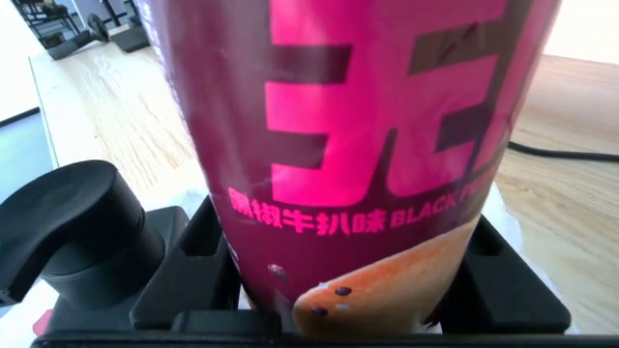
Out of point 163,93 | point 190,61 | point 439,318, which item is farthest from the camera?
point 163,93

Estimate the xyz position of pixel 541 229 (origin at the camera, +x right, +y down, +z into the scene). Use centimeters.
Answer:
(15.1, 3.6, 20.1)

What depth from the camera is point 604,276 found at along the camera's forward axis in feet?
0.550

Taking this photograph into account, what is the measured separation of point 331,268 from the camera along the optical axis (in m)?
0.062

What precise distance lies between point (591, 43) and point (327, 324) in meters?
0.457

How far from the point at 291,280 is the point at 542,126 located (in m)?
0.315

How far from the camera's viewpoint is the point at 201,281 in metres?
0.073

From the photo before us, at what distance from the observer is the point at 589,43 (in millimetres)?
351

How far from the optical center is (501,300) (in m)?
0.067

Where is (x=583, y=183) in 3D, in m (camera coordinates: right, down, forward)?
(0.198, 0.007, 0.224)

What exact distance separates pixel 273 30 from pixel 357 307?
5.7 cm

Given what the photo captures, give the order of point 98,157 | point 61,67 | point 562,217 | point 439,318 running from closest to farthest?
point 439,318 → point 562,217 → point 98,157 → point 61,67

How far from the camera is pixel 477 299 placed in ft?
0.227

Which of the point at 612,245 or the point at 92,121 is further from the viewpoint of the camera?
the point at 92,121

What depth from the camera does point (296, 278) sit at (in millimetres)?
65

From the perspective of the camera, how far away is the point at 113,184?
91 millimetres

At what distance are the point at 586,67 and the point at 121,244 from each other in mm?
472

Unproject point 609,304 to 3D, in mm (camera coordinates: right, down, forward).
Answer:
(152, 66, 157)

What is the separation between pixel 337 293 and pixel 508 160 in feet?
0.824

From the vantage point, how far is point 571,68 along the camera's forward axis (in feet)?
1.164

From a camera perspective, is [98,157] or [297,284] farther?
[98,157]

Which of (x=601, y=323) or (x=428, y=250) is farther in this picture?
(x=601, y=323)

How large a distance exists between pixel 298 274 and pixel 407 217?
0.083ft
